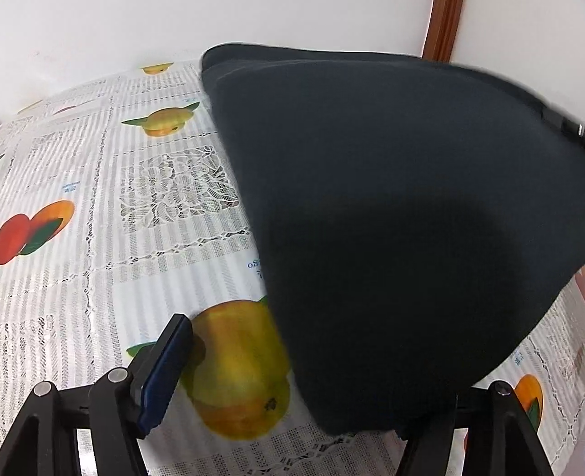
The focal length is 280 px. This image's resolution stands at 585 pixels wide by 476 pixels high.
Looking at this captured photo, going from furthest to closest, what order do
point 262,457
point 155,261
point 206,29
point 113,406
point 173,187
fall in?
1. point 206,29
2. point 173,187
3. point 155,261
4. point 262,457
5. point 113,406

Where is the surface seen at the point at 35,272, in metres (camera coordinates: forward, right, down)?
(0.112, -0.150, 0.020)

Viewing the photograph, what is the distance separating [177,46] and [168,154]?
375 mm

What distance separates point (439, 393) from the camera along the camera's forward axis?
0.224 feet

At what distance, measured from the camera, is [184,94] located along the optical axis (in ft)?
0.904

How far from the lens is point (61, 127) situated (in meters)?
0.224

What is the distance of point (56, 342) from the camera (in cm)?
9.1

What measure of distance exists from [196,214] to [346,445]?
0.140 m

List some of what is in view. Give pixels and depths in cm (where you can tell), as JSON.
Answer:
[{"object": "dark navy garment", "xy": [411, 226]}, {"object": "fruit-print tablecloth", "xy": [47, 294], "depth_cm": 10.5}]

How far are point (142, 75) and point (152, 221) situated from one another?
337mm

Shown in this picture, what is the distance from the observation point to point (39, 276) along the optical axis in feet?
0.364

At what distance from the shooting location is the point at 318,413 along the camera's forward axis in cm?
8.9

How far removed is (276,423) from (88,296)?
0.107 metres

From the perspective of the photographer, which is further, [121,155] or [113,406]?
[121,155]

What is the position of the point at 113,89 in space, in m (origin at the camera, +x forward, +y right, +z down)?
(0.294, -0.245, -0.211)

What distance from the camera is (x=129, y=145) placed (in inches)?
7.84

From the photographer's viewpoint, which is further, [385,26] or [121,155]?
[385,26]

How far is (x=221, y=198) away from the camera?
166 mm
